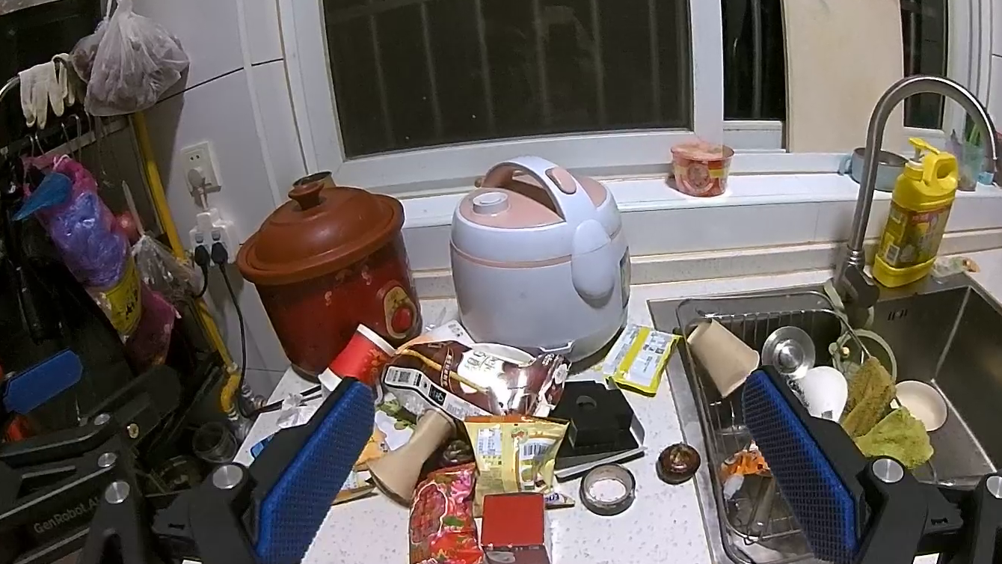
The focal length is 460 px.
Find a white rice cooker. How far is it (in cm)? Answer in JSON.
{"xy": [539, 252], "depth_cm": 44.1}
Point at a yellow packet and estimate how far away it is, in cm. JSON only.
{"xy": [514, 451], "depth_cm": 36.3}
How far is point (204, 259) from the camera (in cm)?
63.1
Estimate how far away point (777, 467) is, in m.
0.087
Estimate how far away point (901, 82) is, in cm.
43.0
